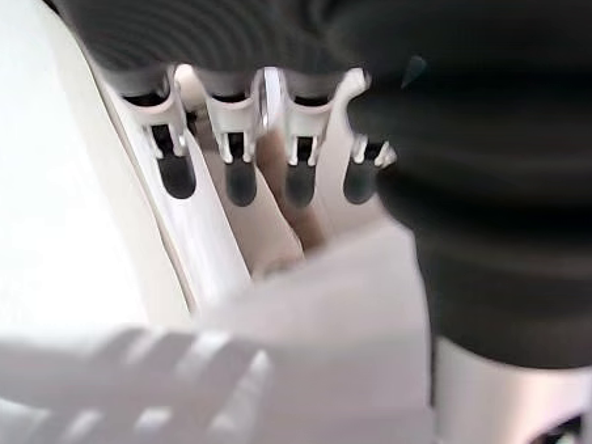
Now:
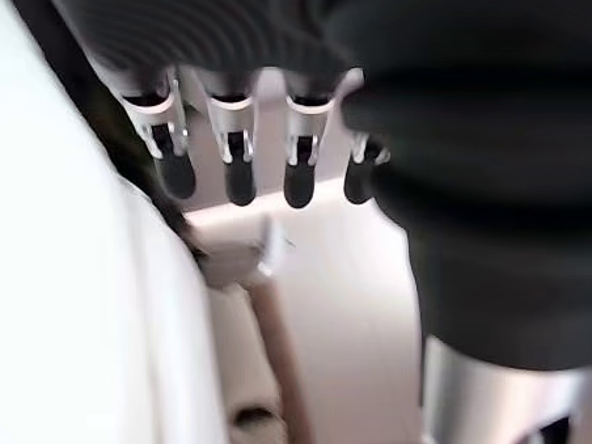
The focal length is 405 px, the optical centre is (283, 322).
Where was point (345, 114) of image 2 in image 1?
on the gripper
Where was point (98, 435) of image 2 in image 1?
[118, 312]
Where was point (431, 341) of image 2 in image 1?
on the gripper
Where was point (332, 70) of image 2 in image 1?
on the gripper
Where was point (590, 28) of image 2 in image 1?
on the gripper
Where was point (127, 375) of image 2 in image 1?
[133, 246]
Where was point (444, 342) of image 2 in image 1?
on the gripper
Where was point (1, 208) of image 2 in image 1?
out of view
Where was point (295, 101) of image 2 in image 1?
on the gripper
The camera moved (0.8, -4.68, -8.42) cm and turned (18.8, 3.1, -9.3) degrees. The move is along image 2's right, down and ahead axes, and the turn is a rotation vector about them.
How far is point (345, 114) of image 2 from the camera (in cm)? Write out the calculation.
Same point in image 1: it moves with the camera, so can't triangulate
Depth ≈ 6.9 cm
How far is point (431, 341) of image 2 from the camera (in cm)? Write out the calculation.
Same point in image 1: it moves with the camera, so can't triangulate
Depth ≈ 7.8 cm
